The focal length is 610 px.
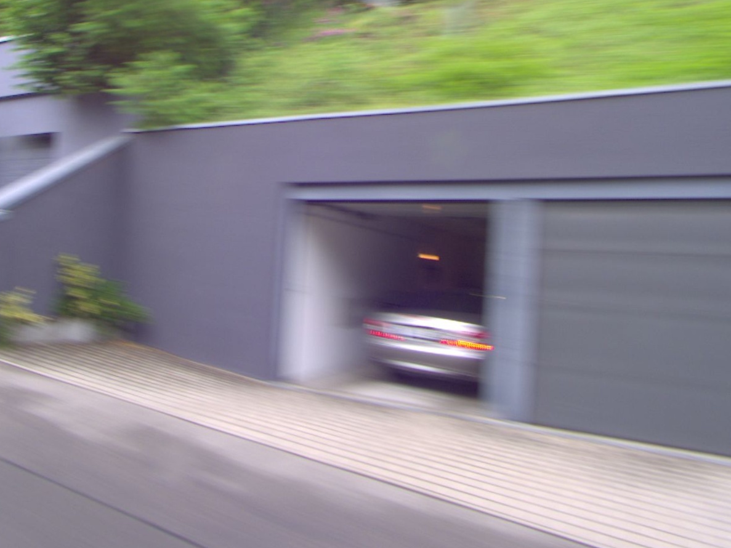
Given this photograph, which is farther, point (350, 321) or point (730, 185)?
point (350, 321)

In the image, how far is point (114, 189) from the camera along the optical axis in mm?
8527

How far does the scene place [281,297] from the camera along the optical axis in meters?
7.62

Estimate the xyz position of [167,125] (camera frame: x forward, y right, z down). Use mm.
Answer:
(8564, -2885, -2073)

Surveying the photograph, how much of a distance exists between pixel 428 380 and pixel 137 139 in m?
5.39

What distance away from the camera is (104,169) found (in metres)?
8.27

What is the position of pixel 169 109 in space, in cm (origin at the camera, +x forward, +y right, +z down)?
(852, -284, -229)

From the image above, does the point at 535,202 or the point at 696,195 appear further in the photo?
the point at 535,202

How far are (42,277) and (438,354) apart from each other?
5021 mm

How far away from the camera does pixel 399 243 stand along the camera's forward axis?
1150cm

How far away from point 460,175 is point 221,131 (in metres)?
3.34

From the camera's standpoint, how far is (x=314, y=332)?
855cm

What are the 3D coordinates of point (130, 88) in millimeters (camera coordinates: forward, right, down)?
(8012, -3226, -2444)

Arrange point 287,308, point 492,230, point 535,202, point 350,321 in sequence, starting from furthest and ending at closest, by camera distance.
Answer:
point 492,230 > point 350,321 > point 287,308 > point 535,202

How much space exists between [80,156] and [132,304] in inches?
83.7

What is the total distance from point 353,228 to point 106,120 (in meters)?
4.34

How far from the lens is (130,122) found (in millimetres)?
9043

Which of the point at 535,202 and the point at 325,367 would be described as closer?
the point at 535,202

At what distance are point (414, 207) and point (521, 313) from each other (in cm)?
236

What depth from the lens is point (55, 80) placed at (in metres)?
9.02

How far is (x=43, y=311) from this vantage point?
7.32 metres

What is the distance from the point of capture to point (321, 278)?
869 centimetres

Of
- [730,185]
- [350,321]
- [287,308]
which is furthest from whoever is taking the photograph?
[350,321]
